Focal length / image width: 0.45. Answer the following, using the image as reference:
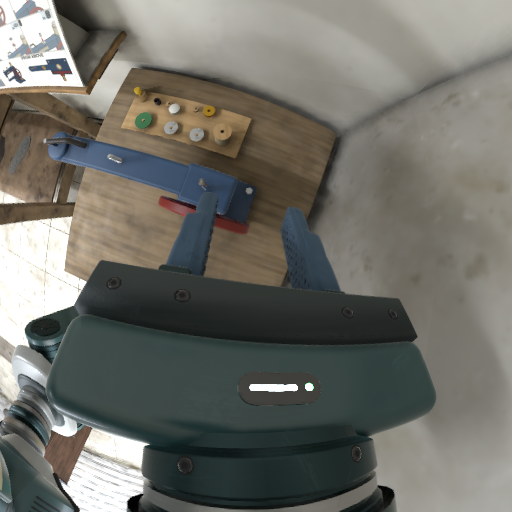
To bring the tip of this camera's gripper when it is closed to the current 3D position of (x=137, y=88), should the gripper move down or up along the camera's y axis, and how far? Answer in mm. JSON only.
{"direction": "up", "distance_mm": 319}

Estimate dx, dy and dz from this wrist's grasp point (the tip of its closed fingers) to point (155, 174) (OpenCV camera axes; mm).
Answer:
(-117, -69, 93)

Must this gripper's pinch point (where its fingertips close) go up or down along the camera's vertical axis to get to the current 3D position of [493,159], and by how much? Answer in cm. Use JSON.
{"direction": "up", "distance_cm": 5.9}

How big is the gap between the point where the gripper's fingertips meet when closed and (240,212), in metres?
0.32

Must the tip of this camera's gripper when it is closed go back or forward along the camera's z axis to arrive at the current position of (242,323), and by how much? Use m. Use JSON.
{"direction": "back", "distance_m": 0.093}

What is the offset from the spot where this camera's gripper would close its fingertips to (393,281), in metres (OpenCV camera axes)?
(0.157, 0.057, 0.072)

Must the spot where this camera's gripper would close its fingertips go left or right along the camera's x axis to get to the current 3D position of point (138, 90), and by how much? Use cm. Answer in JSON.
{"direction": "left", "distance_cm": 24.0}

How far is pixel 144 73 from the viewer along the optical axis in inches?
14.84

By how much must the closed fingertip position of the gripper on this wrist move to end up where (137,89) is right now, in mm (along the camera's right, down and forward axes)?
(-242, -316, 190)

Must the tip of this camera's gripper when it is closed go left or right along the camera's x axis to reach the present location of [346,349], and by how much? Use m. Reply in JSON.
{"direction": "right", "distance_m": 0.028}

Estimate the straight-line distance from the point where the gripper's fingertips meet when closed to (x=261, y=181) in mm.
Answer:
345

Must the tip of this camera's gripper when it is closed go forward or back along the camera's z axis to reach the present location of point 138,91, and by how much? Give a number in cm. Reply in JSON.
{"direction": "forward", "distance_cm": 19.3}

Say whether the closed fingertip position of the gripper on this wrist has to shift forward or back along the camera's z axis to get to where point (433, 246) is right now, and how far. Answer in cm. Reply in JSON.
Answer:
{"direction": "forward", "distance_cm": 2.8}

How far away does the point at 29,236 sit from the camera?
1.04 m

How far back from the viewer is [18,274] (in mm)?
1072

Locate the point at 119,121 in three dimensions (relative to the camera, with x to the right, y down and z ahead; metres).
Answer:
(-0.314, -0.310, 0.396)

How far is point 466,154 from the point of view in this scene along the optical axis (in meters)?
0.14
